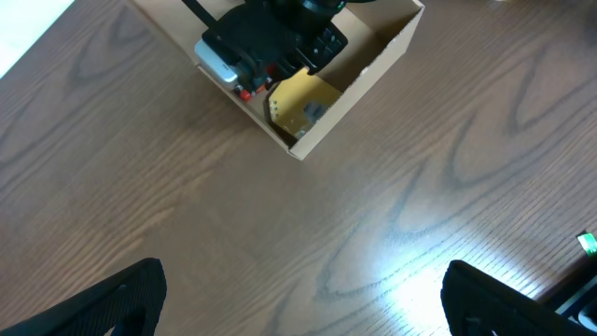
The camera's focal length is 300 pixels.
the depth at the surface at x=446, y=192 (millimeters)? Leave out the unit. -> 365
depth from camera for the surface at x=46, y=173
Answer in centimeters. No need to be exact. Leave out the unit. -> 45
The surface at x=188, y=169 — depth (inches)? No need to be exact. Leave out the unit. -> 16
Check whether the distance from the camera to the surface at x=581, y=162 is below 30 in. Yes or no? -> Yes
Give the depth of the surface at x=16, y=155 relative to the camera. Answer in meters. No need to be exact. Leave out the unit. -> 0.46
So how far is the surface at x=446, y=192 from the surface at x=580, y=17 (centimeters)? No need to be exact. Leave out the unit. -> 26
